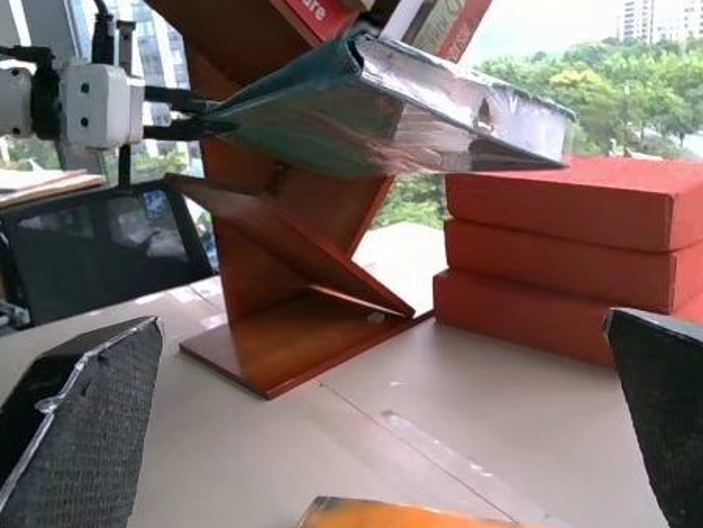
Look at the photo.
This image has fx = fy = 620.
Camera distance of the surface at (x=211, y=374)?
approximately 55.4 cm
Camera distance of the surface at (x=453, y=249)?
approximately 61.4 cm
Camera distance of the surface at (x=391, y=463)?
approximately 40.9 cm
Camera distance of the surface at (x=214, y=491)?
approximately 39.4 cm
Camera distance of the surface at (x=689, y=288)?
approximately 50.3 cm
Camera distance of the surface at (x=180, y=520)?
approximately 36.6 cm
